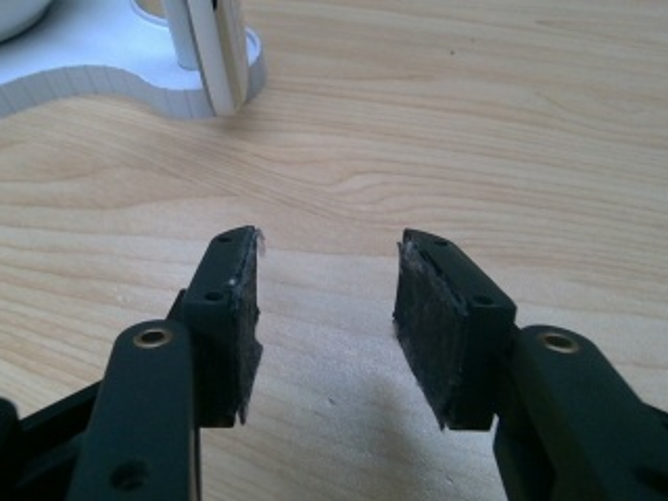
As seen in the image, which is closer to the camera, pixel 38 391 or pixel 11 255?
pixel 38 391

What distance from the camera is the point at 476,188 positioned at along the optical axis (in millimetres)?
170

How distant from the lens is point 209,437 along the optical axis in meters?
0.117

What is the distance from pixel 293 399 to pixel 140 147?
0.127 meters

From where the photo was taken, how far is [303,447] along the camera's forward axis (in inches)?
4.58

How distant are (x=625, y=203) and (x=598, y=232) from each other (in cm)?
1.9

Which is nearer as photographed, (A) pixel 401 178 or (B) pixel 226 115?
(A) pixel 401 178

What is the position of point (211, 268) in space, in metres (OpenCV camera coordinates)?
(-0.023, 0.003, 0.084)

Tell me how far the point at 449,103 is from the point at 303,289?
111 mm

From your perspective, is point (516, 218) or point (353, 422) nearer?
point (353, 422)

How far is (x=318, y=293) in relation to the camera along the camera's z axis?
14.3 cm

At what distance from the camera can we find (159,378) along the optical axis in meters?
0.060

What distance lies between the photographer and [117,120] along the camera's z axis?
0.651ft

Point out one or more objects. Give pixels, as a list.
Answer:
- post (182, 36)

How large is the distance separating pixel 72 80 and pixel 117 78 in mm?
25

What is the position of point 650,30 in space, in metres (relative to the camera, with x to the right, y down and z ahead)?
(0.151, -0.106, 0.231)

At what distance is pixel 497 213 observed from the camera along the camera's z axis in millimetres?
163

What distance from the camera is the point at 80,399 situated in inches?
2.53
